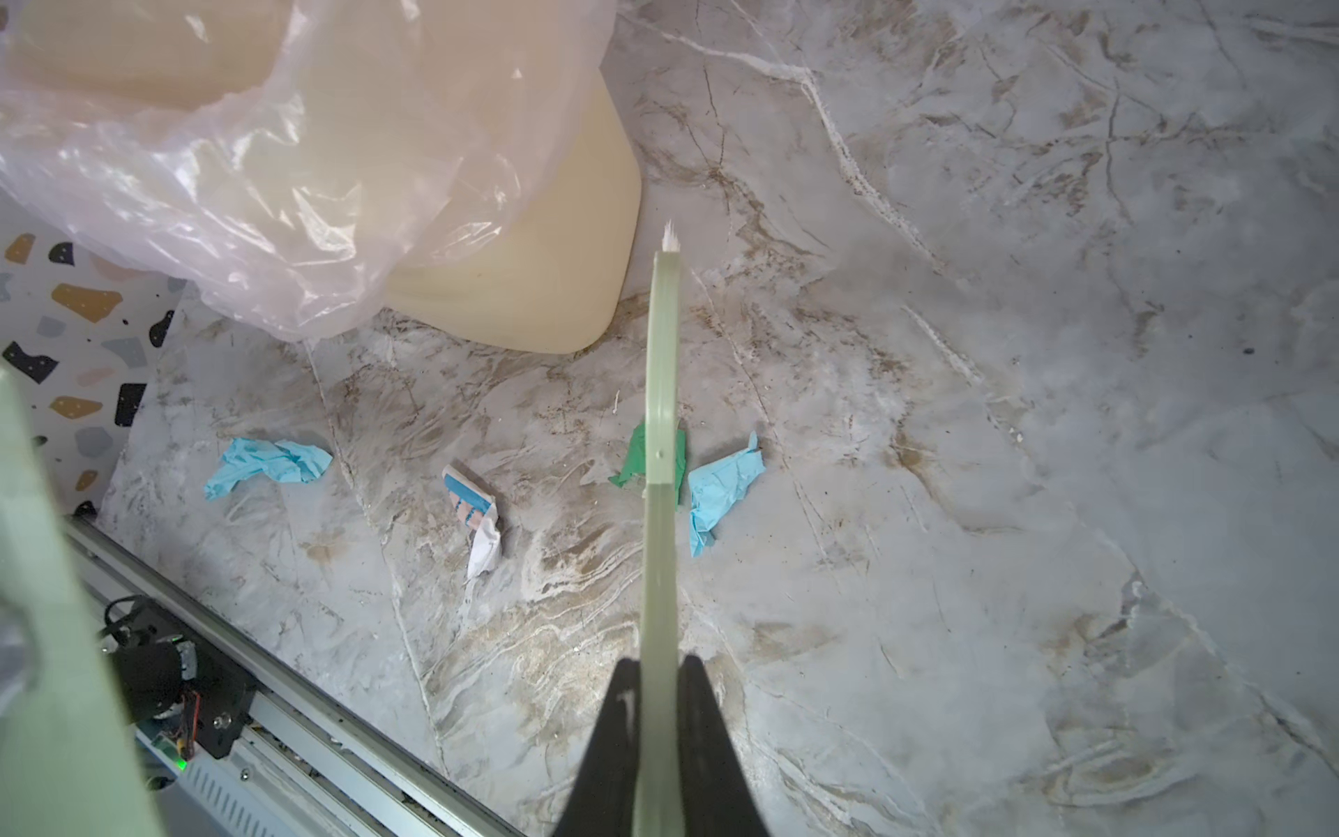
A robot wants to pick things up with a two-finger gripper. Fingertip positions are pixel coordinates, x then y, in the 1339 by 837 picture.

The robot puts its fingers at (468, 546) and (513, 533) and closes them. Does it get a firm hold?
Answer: Yes

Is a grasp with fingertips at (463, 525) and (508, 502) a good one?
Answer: Yes

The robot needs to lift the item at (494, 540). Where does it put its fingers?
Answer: [[458, 523], [511, 499]]

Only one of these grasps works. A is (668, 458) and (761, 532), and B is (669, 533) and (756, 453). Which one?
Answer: A

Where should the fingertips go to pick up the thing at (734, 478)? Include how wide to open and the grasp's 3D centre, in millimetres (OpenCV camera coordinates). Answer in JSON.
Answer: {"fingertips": [[688, 458], [750, 515]], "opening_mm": 59, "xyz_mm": [43, 48, 340]}

